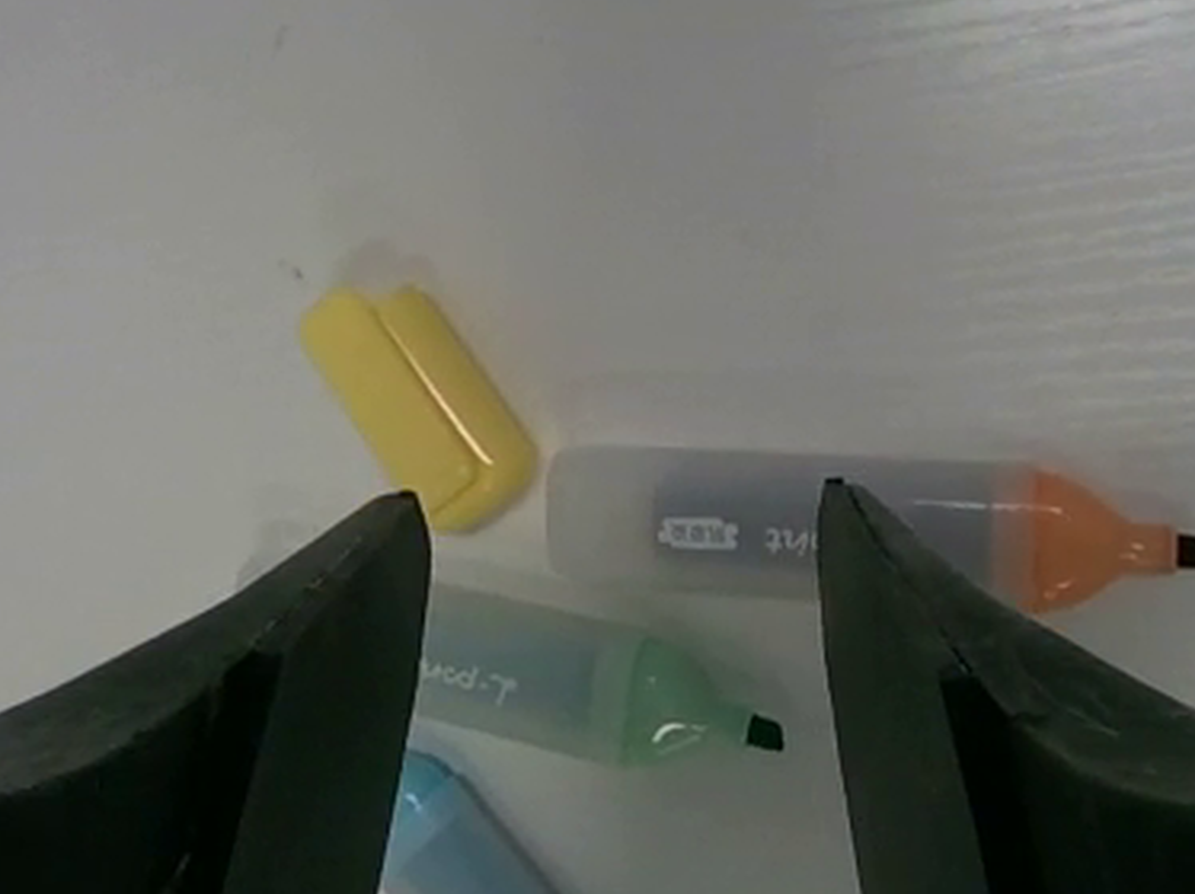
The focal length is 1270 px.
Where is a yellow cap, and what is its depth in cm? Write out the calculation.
Pixel: (448, 442)
Opposite edges: (342, 288), (497, 511)
Span in pixels = sqrt((497 - 342)^2 + (511 - 288)^2) = 272 px
Physical span ≈ 4.6 cm
Depth = focal length * physical span / span in pixels = 1270 * 4.6 / 272 = 21.5 cm
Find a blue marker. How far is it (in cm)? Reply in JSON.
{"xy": [471, 889], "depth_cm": 22.2}
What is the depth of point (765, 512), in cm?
20.7
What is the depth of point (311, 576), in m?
0.114
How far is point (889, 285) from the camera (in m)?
0.203
